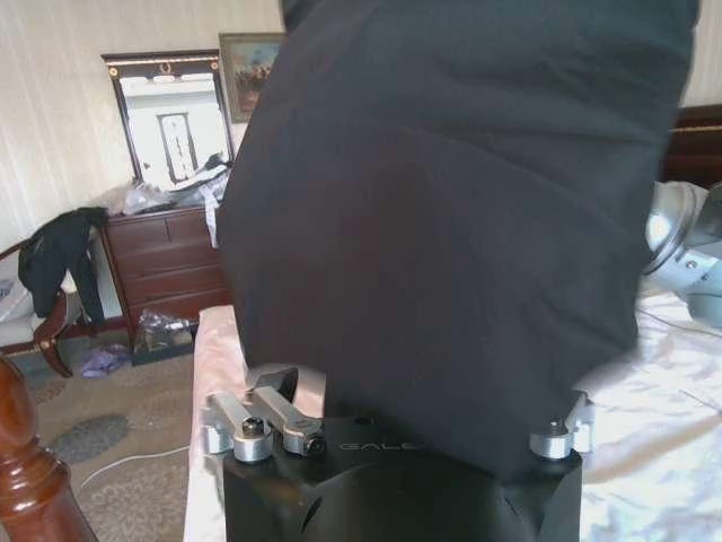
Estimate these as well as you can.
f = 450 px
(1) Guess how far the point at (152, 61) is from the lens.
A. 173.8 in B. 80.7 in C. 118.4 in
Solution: C
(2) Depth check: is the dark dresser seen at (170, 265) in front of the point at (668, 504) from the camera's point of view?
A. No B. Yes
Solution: A
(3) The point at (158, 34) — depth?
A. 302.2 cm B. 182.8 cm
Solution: A
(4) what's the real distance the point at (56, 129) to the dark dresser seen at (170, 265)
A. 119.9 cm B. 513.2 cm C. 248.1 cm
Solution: A
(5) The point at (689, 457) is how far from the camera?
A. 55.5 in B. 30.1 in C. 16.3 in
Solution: B
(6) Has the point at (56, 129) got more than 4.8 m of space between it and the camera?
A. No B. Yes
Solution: A
